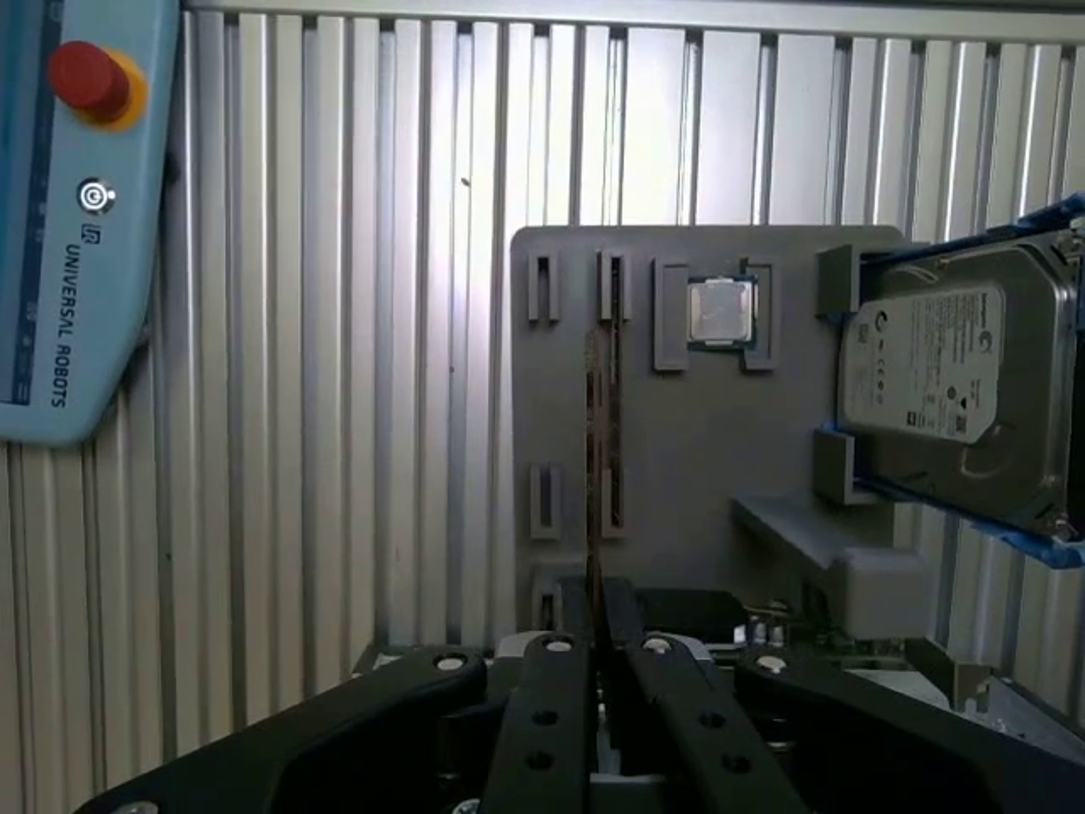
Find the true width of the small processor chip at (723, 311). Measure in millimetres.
33 mm
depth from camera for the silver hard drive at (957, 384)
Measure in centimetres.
25.7 cm
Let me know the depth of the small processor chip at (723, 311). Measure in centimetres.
34.1 cm
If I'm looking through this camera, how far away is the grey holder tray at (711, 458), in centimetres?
35.7 cm
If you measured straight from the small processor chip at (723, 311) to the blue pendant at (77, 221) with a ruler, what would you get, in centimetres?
31.7 cm
